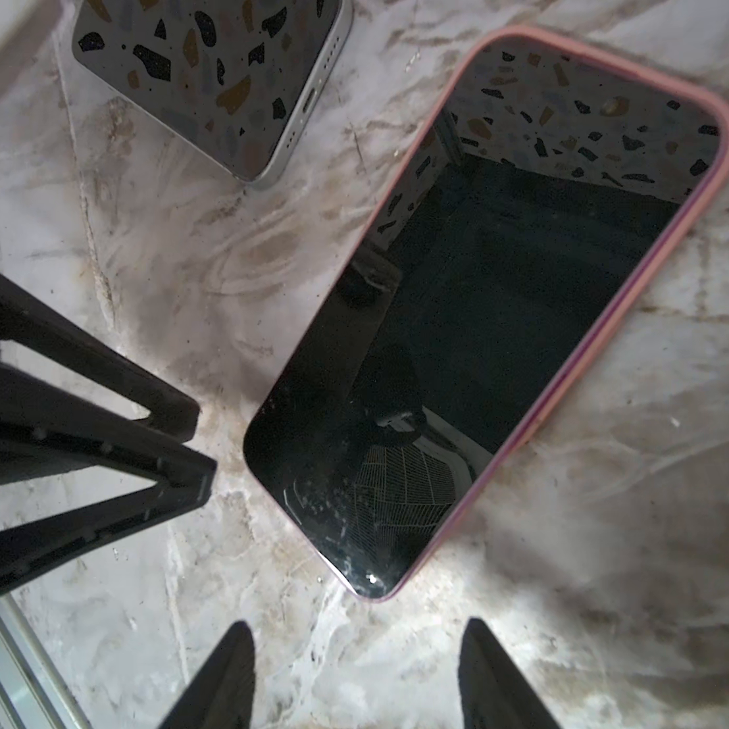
the phone at pixel x=571, y=157 width - 3.0 inches.
